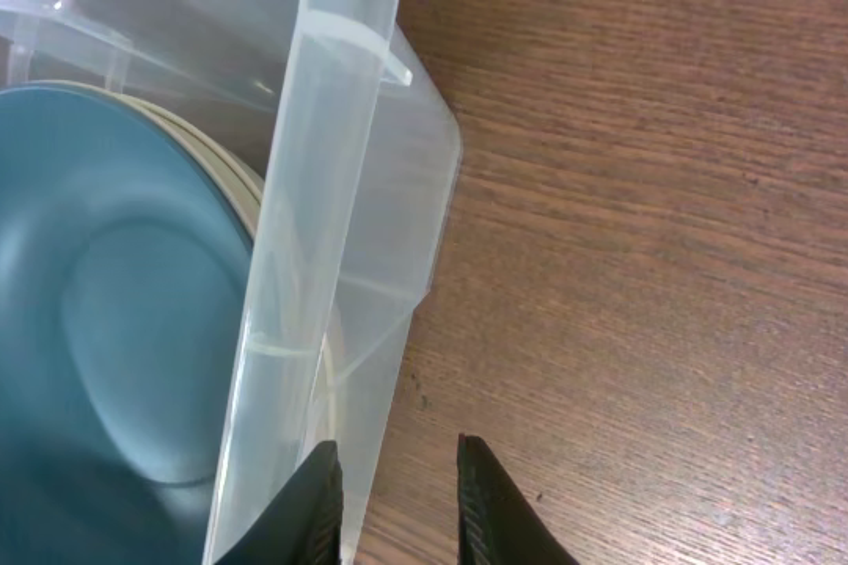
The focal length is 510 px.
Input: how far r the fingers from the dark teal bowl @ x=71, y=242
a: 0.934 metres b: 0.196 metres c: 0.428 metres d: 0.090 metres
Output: b
